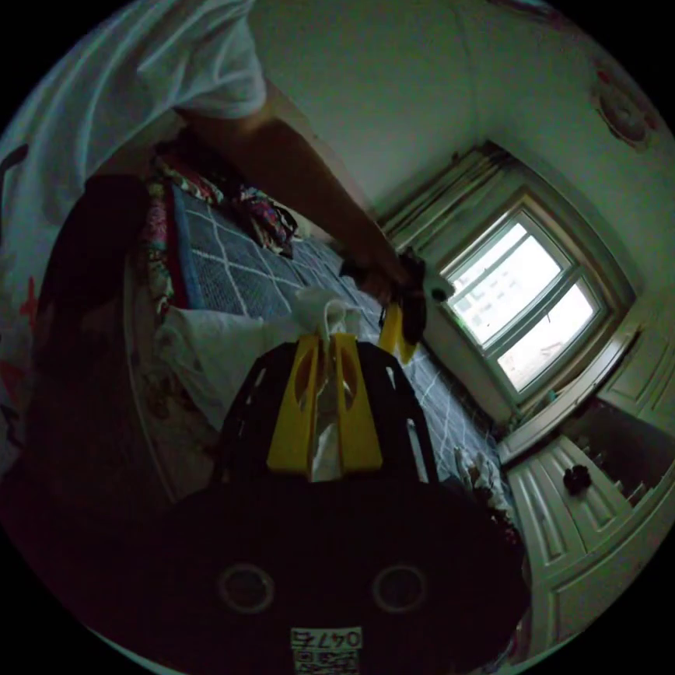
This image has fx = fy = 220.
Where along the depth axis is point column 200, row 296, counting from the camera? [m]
0.362 m
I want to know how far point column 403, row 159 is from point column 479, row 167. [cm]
102.5 cm
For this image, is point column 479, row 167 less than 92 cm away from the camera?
nope
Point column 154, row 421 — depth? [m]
0.205 m
